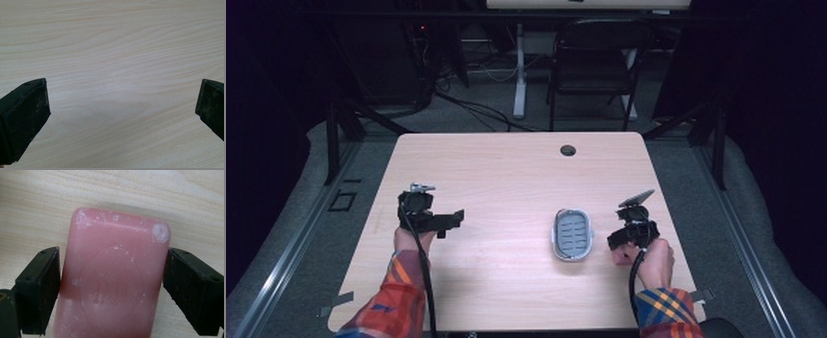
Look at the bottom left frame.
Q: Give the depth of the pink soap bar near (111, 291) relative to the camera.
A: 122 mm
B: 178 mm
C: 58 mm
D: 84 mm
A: D
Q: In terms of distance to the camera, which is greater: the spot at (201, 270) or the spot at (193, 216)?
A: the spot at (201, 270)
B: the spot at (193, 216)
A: B
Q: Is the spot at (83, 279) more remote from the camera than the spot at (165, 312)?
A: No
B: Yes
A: A
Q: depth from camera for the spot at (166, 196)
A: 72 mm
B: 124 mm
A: B
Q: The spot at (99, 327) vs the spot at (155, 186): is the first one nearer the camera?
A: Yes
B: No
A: A
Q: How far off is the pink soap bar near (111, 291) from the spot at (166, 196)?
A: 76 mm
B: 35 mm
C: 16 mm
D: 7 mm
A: A
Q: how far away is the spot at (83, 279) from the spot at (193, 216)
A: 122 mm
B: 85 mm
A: B
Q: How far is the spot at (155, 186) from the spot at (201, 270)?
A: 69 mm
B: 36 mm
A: A
